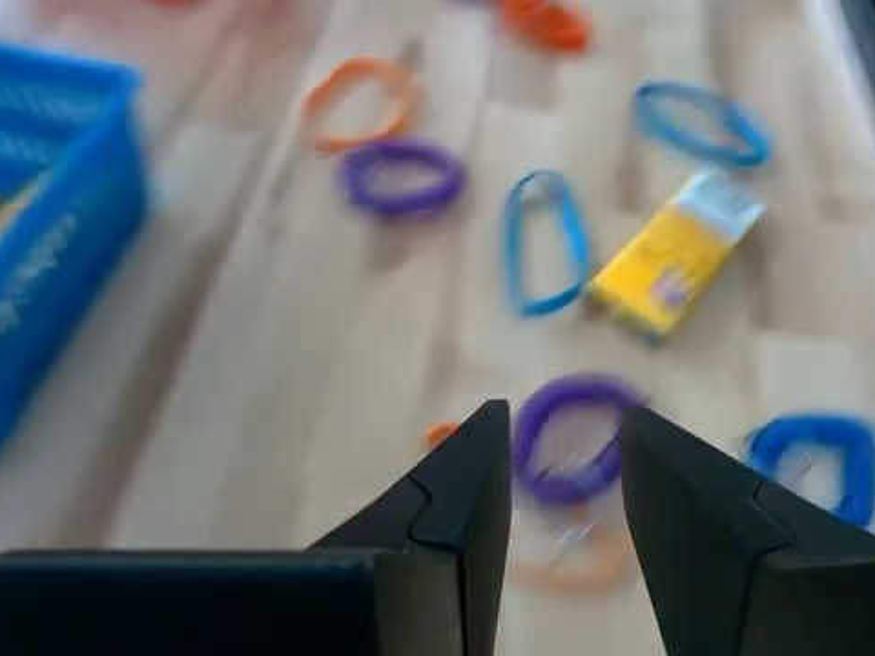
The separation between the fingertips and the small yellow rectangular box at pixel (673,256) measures 15.8 cm.
